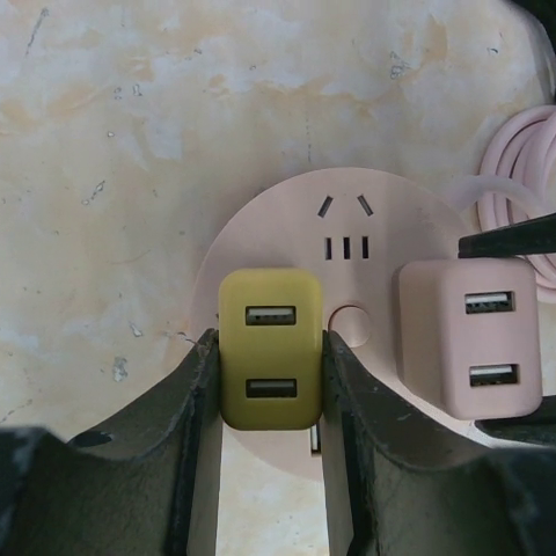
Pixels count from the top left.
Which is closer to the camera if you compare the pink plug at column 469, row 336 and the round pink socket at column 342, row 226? pink plug
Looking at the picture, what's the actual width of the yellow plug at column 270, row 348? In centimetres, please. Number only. 2.5
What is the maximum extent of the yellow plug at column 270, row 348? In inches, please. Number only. 1.5
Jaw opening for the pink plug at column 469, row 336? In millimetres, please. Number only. 37
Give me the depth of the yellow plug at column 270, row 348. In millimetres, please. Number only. 122
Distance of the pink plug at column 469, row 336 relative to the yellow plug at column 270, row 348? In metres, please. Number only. 0.049
